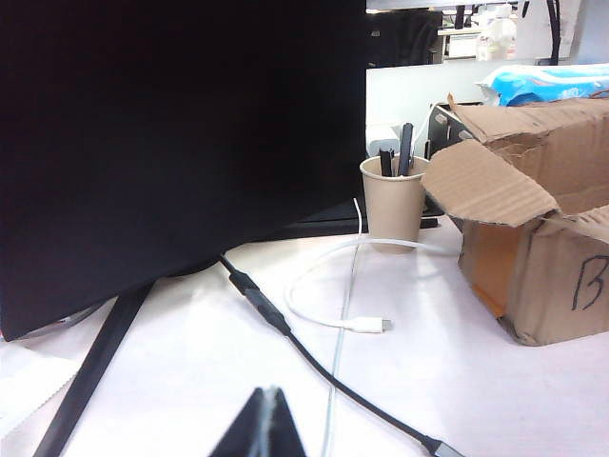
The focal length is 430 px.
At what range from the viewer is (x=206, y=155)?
1.178ft

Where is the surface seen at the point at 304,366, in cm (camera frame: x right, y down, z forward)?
(-0.6, 10.5, 33.3)

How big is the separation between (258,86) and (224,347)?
22.0 centimetres

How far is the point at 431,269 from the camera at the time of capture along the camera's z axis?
0.443m

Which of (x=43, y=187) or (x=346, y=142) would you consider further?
(x=346, y=142)

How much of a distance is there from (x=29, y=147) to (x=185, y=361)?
18.9 centimetres

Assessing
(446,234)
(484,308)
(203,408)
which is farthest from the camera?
(446,234)

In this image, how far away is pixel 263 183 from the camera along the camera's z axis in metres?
0.406

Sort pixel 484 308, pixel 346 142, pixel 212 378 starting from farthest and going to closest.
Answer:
pixel 346 142 → pixel 484 308 → pixel 212 378

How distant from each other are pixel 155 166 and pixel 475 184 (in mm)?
236

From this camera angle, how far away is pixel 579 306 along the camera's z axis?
0.326 meters

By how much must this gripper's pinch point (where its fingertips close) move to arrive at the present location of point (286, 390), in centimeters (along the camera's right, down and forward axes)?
(-0.9, 7.8, 21.8)

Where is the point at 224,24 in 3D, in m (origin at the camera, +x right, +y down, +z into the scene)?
(-0.067, -0.156, 0.330)

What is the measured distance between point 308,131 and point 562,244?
9.34 inches

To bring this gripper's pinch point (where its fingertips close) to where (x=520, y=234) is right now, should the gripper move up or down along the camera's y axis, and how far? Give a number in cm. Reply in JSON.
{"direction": "up", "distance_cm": 3.4}

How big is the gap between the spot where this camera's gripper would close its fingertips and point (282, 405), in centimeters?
22.3

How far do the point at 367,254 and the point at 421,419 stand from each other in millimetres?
217

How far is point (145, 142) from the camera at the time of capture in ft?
1.057

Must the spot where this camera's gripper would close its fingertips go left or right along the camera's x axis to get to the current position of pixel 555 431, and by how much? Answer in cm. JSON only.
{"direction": "right", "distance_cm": 16.1}

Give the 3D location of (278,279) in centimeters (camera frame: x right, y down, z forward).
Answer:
(-3.5, 5.1, 44.4)

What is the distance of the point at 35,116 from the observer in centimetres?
27.2

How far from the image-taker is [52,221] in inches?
11.81

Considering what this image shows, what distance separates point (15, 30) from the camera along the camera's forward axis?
0.251 meters

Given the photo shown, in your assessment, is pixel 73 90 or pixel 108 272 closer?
pixel 73 90

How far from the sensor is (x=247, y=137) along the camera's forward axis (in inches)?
14.85

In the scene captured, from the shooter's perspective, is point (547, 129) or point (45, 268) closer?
point (45, 268)

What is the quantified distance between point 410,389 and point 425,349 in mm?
44
